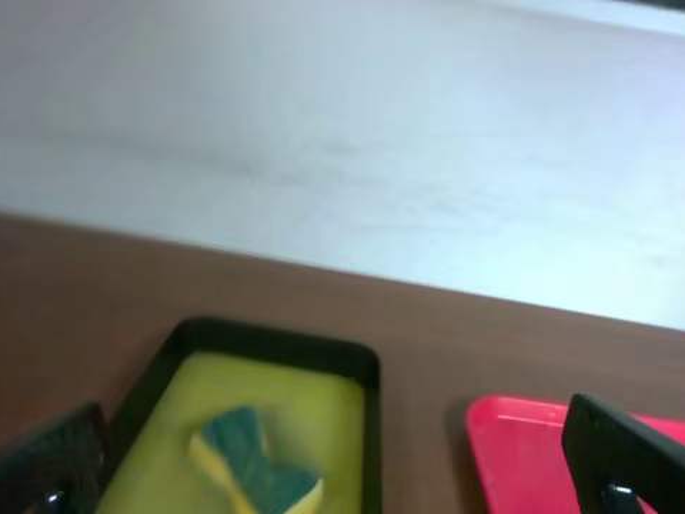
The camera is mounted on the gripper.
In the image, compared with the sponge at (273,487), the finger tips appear higher.
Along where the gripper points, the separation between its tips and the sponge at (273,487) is 12.7 cm.
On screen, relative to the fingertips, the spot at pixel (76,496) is lower.
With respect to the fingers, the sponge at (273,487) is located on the left.
